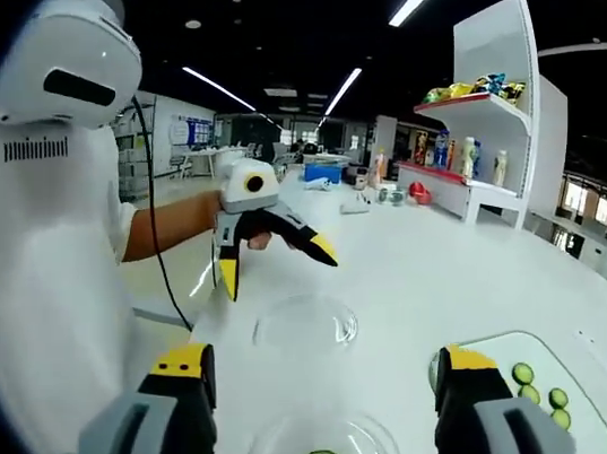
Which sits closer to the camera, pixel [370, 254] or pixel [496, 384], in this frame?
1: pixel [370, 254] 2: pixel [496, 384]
2
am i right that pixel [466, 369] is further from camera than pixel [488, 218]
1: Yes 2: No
2
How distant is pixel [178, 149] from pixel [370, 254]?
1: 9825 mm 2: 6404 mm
2
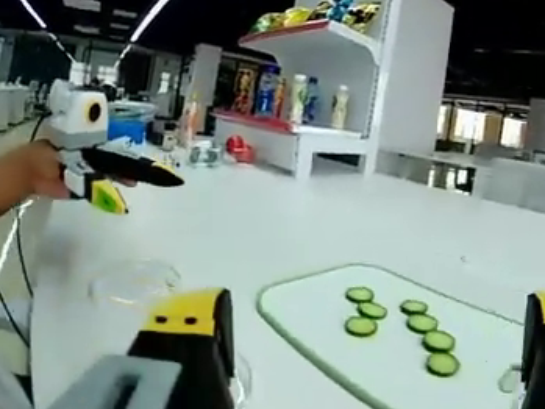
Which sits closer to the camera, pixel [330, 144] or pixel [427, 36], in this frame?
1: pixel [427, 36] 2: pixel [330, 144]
2
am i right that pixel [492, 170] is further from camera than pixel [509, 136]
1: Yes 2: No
2
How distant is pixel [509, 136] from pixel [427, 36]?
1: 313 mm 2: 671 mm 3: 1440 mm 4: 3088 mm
4
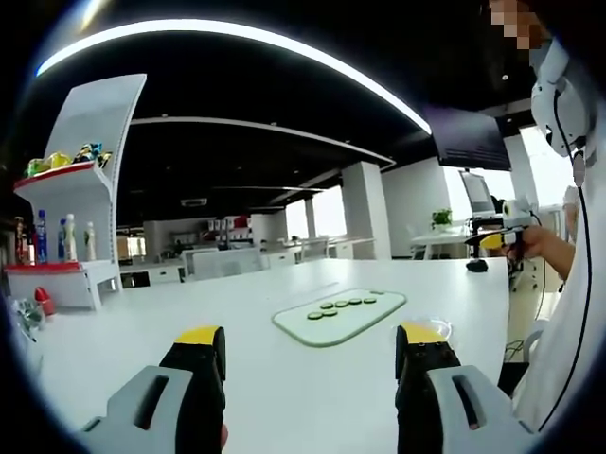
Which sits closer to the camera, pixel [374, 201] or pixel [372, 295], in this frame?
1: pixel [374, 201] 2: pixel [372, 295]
2
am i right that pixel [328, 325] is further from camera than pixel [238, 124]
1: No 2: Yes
1
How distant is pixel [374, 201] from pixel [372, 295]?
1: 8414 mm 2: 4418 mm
2
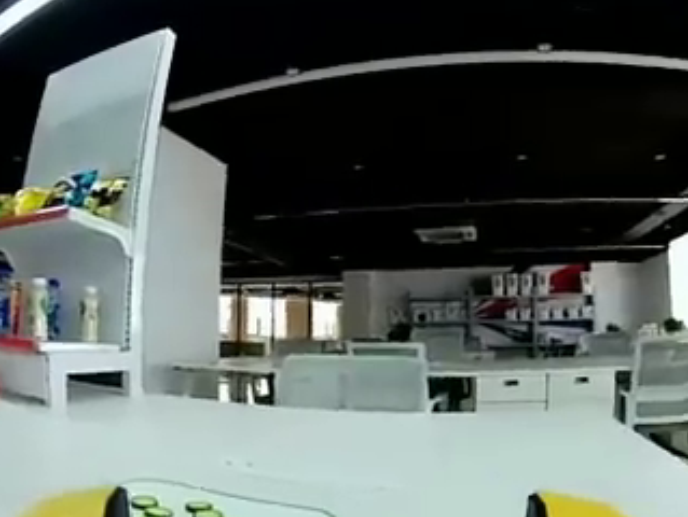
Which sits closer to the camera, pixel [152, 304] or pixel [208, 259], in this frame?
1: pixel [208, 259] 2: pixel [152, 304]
2
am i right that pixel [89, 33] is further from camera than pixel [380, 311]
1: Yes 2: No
2
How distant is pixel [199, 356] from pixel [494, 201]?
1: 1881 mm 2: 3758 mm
2
